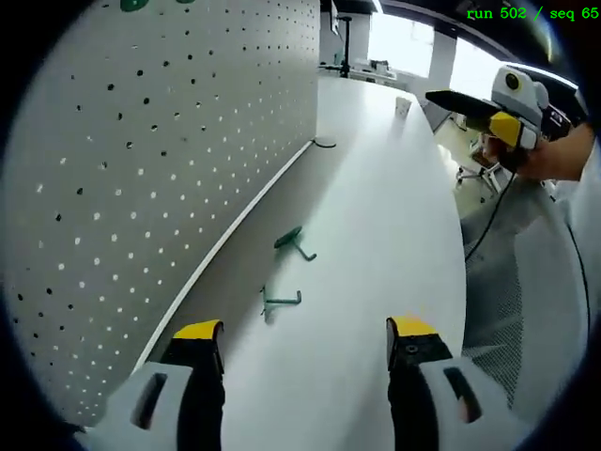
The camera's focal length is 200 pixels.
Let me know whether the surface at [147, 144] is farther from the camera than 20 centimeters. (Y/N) N
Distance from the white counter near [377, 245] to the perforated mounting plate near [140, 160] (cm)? Approximately 28.4 centimeters.
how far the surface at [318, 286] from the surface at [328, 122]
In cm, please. Straight line: 50.9 centimeters.
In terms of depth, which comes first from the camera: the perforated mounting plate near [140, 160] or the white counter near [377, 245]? The nearer one is the perforated mounting plate.
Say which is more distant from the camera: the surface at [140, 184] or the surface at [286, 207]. The surface at [286, 207] is more distant.
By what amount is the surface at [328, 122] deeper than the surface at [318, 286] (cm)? The surface at [328, 122] is farther by 32.0 centimeters.
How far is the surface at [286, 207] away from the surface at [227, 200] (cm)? Somewhere around 9.5 centimeters.
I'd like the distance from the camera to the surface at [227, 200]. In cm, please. It's about 24.3 centimeters away.
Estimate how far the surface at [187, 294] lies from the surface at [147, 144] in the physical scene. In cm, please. My estimate is 17.9 centimeters.
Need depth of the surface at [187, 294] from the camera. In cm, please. The surface at [187, 294] sits about 20.8 centimeters away.
